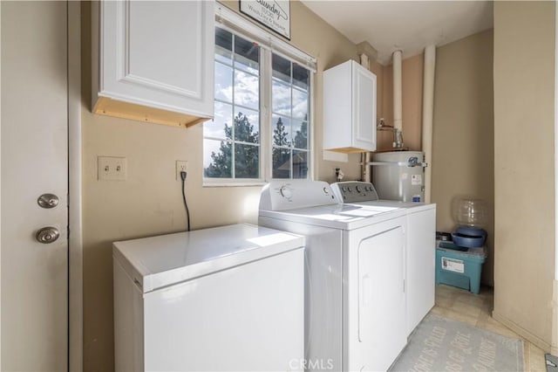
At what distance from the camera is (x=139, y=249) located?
108cm

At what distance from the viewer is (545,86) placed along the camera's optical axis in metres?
1.75

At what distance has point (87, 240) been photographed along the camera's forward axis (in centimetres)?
116

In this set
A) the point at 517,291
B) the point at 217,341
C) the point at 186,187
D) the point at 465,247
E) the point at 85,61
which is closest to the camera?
the point at 217,341

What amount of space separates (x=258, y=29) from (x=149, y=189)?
54.8 inches

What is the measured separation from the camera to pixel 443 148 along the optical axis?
295 cm

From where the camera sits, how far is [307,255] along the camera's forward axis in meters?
1.38

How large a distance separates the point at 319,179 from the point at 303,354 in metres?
1.41

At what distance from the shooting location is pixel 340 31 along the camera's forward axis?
261 centimetres

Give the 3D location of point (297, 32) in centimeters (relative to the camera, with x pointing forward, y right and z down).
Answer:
(216, 16, -131)

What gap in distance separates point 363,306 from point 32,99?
1.78 meters

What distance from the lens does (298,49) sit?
2156mm

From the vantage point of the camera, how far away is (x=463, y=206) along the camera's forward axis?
280 centimetres

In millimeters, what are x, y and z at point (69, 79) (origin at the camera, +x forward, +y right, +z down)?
(1114, -929, -470)

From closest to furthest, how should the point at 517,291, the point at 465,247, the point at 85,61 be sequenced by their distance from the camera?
the point at 85,61 < the point at 517,291 < the point at 465,247

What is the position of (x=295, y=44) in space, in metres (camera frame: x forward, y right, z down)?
(2.13, 0.14, -1.20)

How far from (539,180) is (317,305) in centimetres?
182

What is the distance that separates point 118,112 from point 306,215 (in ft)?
3.59

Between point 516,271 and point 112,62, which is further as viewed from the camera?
point 516,271

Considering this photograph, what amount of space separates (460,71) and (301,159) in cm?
215

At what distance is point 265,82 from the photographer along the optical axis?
1.98 meters

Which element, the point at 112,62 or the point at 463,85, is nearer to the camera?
the point at 112,62
